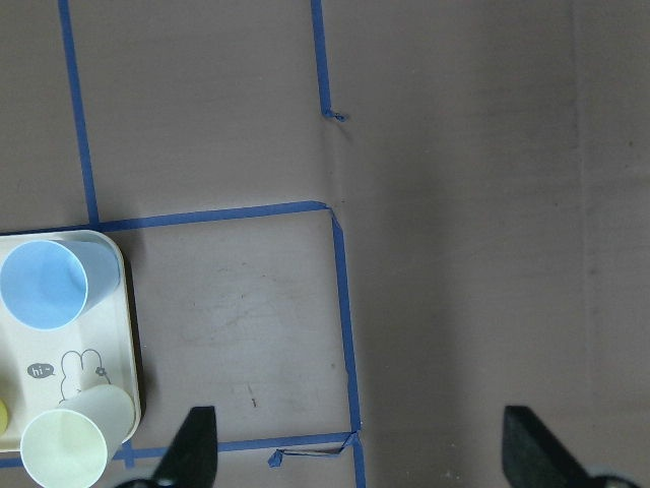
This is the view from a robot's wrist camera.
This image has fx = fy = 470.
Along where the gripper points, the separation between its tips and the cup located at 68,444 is 277 mm.
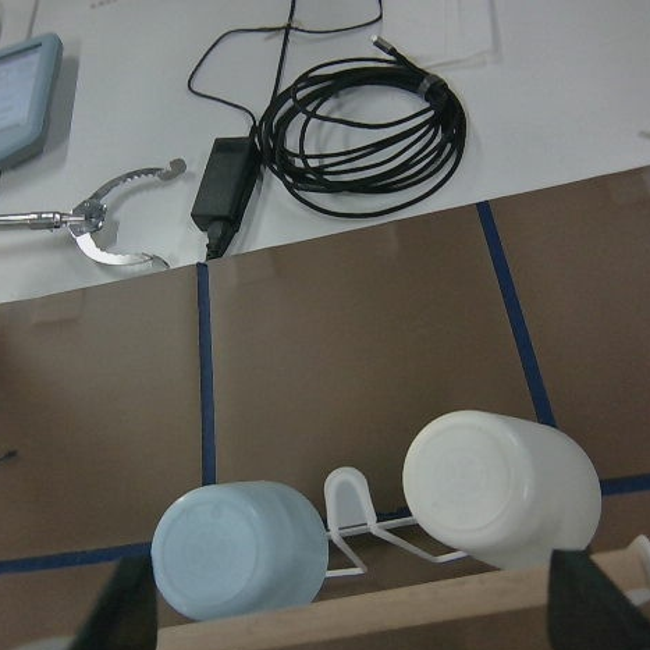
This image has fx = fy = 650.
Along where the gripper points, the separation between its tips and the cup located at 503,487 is 101 mm.
